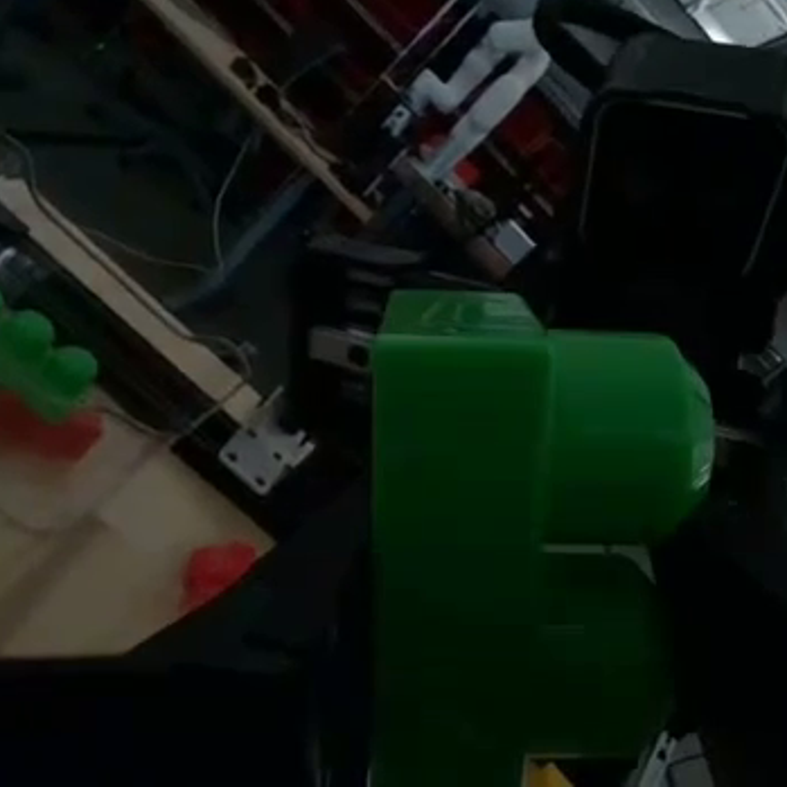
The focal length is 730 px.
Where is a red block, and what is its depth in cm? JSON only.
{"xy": [59, 440], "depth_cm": 45.8}
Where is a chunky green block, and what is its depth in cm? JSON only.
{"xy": [540, 427], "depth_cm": 7.8}
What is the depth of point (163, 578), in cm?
47.5
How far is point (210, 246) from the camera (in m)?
3.069
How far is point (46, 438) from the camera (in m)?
0.453
